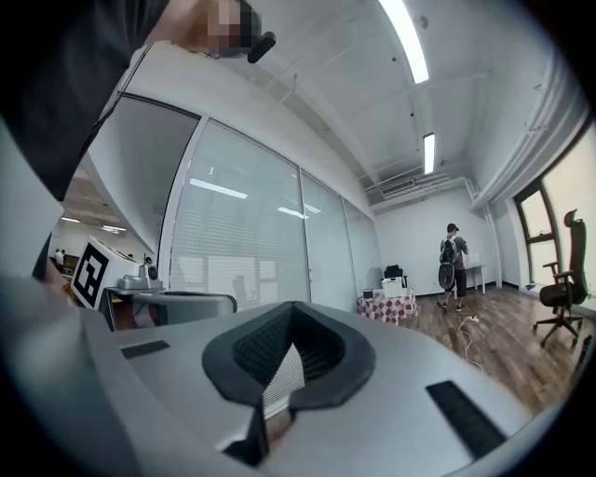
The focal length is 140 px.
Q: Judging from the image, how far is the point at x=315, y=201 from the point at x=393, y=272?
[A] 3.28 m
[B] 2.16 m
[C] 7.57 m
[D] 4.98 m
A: [A]
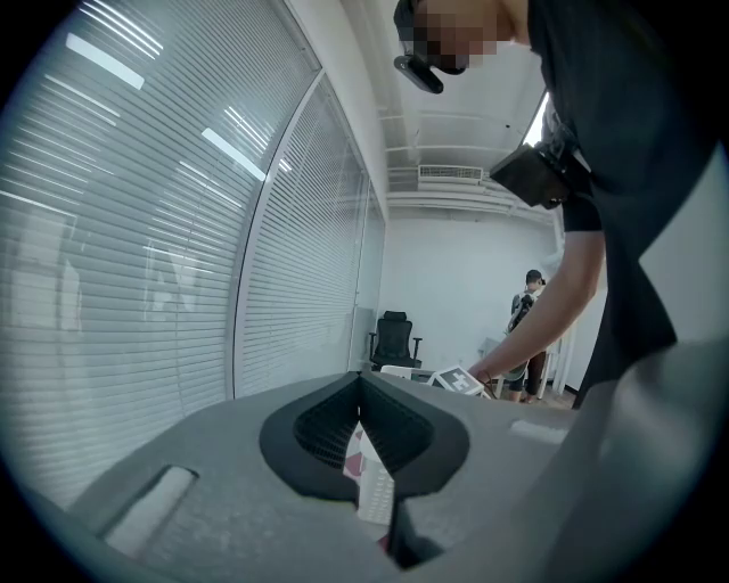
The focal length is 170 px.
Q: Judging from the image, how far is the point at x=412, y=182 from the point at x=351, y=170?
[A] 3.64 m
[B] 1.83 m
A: [B]
